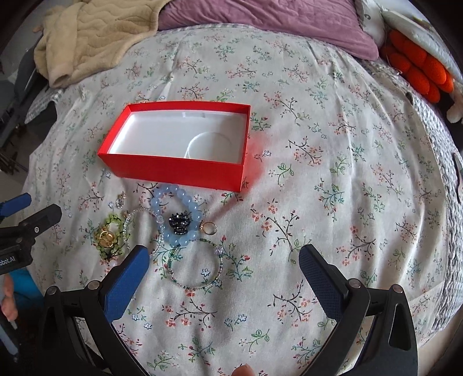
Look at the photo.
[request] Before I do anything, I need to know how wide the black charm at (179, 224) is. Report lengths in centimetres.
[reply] Best guess: 2.7 centimetres.
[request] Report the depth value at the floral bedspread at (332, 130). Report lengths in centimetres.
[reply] About 24.1 centimetres from the camera.
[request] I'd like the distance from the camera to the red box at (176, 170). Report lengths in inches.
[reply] It's 7.4 inches away.
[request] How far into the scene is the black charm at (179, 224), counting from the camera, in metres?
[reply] About 0.200 metres from the camera.
